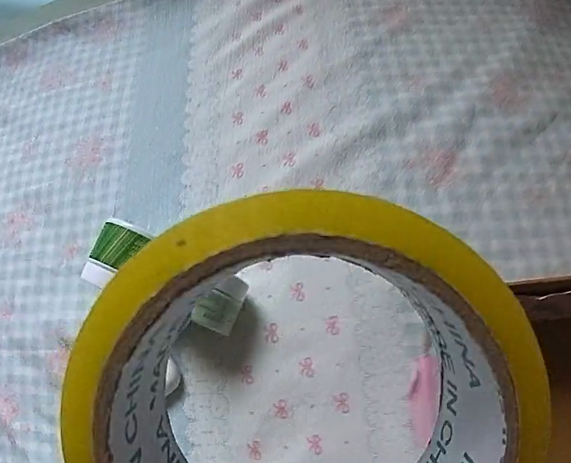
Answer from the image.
[INFO] pixel (15, 442) observed depth (millimeters): 353
[INFO] depth to pixel (360, 281) (millimeters): 364
[INFO] range to pixel (525, 328) (millimeters): 71
[INFO] viewer distance to pixel (519, 113) (millimeters): 398
[INFO] pixel (525, 328) → pixel (232, 23) length (millimeters): 516
[INFO] pixel (232, 23) distance from viewpoint (millimeters): 499
